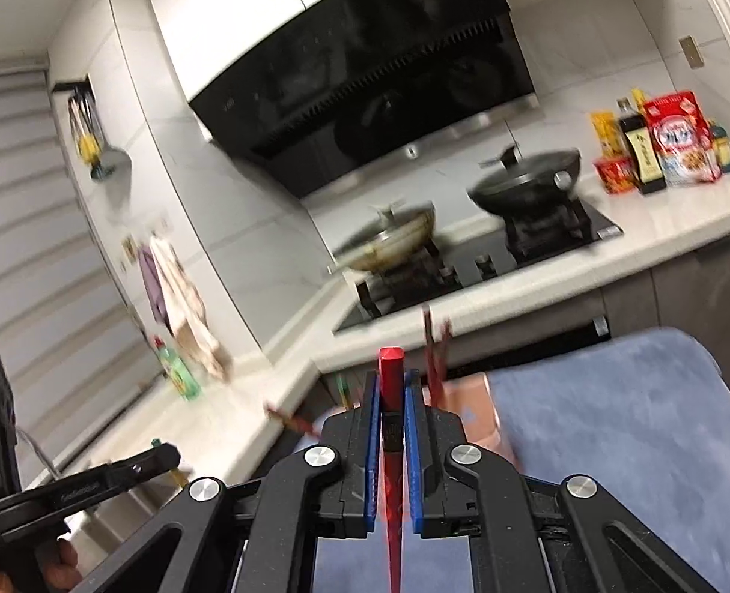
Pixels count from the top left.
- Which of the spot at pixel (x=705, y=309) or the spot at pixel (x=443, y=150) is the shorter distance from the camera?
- the spot at pixel (x=705, y=309)
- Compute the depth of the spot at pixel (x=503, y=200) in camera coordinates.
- 0.812 m
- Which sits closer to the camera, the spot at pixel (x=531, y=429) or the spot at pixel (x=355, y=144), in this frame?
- the spot at pixel (x=531, y=429)
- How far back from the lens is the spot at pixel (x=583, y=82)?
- 0.904 m
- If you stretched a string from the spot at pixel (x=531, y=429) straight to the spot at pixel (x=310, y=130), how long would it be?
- 1.016 m
